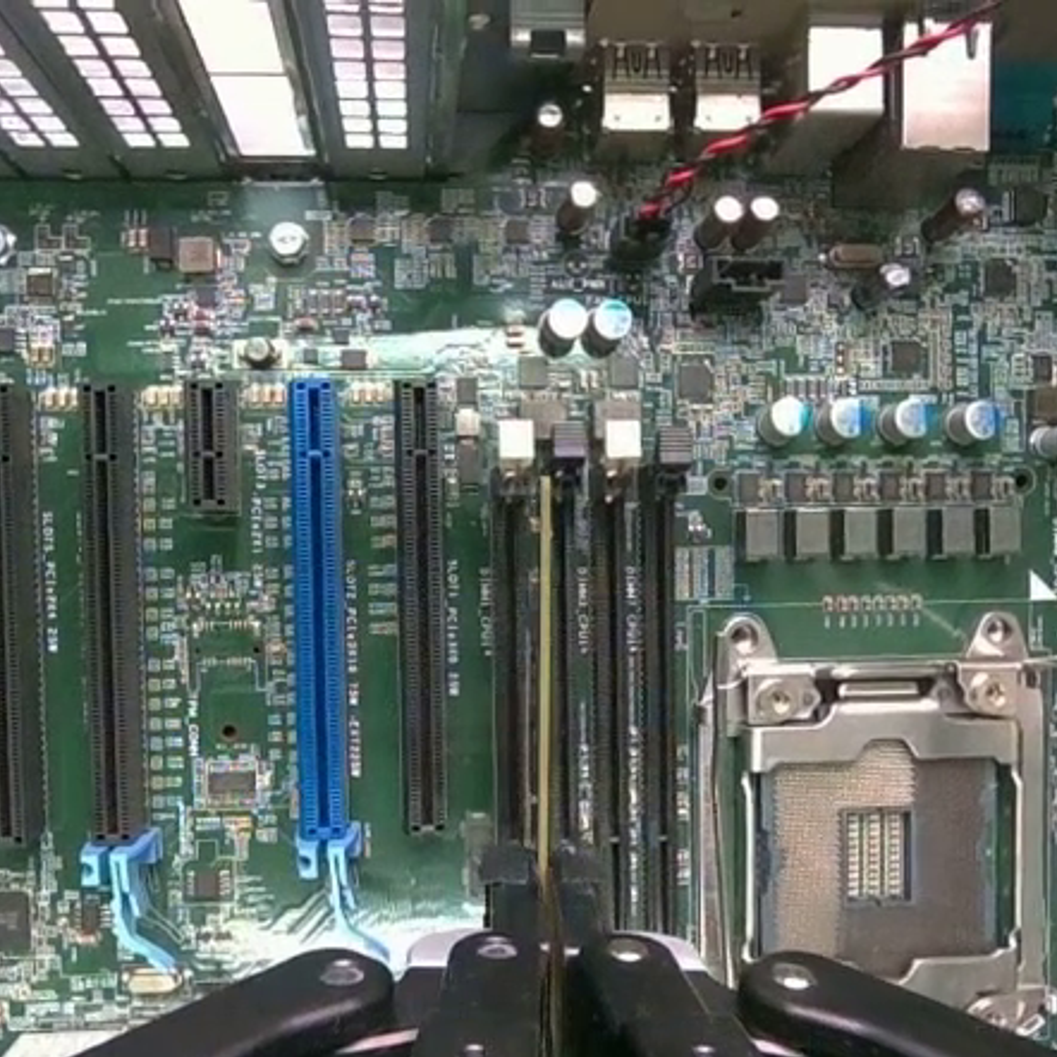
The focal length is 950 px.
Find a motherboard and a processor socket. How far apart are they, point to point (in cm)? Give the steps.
Motherboard: at (242, 622), depth: about 19.1 cm
Processor socket: at (874, 826), depth: about 19.8 cm
Difference in the image plane: about 13.9 cm
Depth difference = 19.8 - 19.1 = 0.7 cm
Straight-line distance = sqrt(difference in the image plane^2 + depth difference^2) = sqrt(13.9^2 + 0.7^2) = 13.9 cm
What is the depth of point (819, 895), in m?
0.20
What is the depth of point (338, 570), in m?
0.19
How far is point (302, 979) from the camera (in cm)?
9.8
